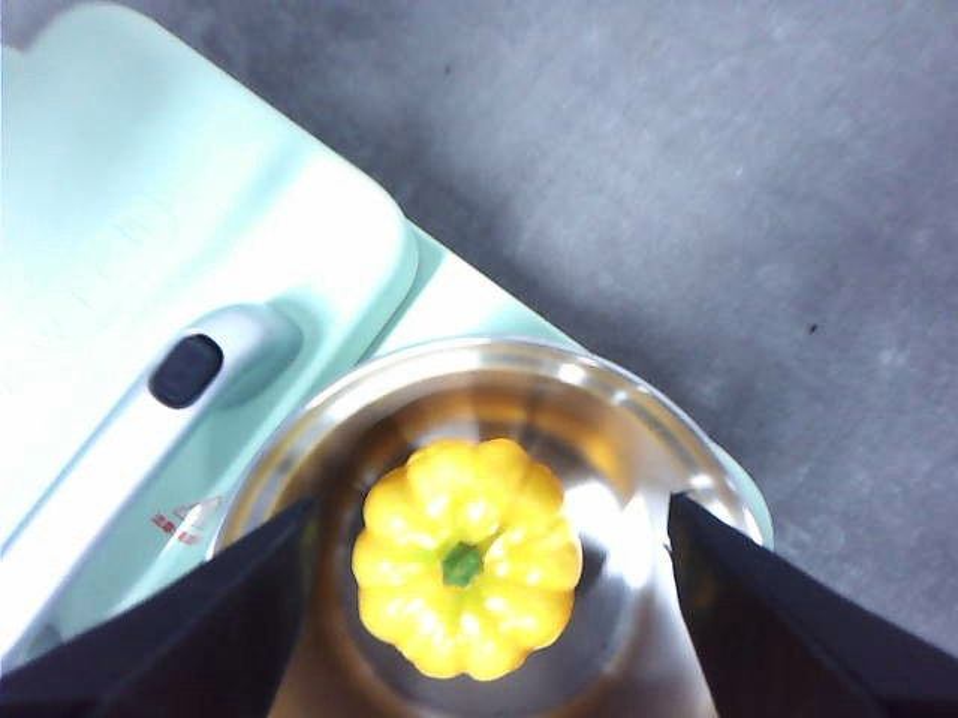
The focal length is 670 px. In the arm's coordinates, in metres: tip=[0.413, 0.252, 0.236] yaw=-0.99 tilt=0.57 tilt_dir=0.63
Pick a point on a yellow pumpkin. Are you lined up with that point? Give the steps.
Yellow pumpkin: at (466, 558)
Spot straight below the gripper: (501, 508)
Error right in the picture ≈ -0.012 m
Error up in the picture ≈ -0.016 m
Picture right, in the arm's axes = (cos(yaw), sin(yaw)) = (cos(-0.99), sin(-0.99)) = (0.549, -0.836)
Picture up, in the arm's axes = (-sin(yaw), cos(yaw)) = (0.836, 0.549)
Move = error right × picture right + error up × picture up = -0.012 × (0.549, -0.836) + (-0.016) × (0.836, 0.549) = (-0.020, 0.001) m
New position = tip + move = (0.413, 0.252) + (-0.020, 0.001) = (0.393, 0.253) m
Distance to move = √((-0.020)² + 0.001²) = 0.02002 m
Lined up (within 0.02 m)? 0.02002 ≥ 0.02, so no
